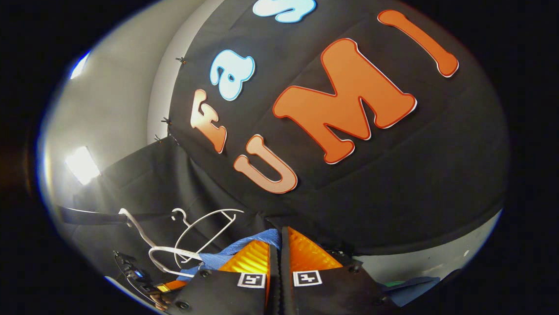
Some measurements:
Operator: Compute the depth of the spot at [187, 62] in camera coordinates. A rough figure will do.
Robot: 624 mm
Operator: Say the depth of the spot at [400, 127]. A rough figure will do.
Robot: 359 mm
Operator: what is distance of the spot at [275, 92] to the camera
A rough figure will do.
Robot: 501 mm
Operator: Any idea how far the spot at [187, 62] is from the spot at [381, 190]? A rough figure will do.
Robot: 1199 mm
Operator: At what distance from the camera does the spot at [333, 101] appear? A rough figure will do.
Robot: 425 mm
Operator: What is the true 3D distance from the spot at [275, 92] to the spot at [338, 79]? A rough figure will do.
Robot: 221 mm
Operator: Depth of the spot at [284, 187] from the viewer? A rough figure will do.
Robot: 713 mm
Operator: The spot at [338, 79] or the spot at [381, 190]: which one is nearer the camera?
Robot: the spot at [338, 79]
